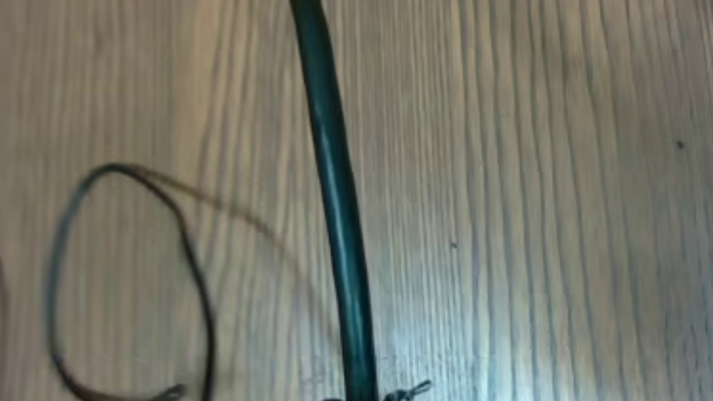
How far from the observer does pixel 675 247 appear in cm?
27.6

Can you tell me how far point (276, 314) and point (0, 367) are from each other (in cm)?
18.6

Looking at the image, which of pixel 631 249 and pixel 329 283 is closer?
pixel 631 249

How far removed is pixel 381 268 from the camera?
0.32 m

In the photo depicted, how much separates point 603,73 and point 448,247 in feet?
0.37

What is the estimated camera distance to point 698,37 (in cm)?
28.5

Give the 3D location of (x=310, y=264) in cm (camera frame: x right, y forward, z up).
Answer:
(-2.4, 33.2, -3.4)

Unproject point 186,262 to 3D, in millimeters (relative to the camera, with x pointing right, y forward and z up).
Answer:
(-96, 356, -35)

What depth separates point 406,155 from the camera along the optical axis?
0.32 meters

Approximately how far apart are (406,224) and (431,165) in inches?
1.30

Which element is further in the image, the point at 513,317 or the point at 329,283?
the point at 329,283

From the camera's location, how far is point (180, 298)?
0.35 m

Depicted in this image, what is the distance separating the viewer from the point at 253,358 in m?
0.33

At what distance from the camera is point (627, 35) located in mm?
295

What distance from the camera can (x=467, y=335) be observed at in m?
0.30

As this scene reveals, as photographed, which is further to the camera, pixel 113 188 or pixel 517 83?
pixel 113 188

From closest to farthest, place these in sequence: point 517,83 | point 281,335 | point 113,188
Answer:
point 517,83 → point 281,335 → point 113,188

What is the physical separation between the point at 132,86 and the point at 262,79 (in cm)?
8.7

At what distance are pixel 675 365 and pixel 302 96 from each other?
0.758 feet

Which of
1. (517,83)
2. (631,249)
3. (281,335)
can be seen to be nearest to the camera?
(631,249)

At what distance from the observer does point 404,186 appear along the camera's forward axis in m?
0.32

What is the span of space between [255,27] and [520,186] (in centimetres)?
17.9

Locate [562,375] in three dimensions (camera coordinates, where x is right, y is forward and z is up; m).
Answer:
(0.097, 0.284, -0.082)
